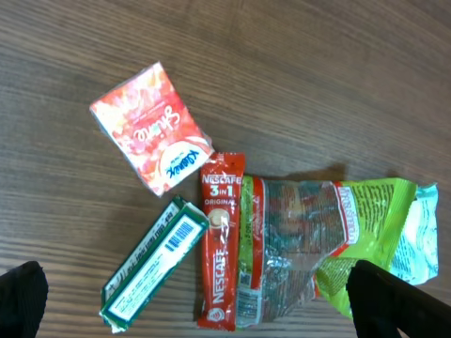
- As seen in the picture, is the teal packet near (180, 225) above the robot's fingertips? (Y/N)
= Y
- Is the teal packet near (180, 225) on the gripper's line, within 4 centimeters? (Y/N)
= N
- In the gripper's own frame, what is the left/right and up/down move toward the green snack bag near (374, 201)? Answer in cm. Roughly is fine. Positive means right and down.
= 15, 7
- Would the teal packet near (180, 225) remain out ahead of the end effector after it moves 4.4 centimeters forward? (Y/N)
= Y
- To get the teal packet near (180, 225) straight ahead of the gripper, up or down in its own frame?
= down
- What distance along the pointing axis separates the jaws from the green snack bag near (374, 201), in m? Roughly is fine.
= 0.15
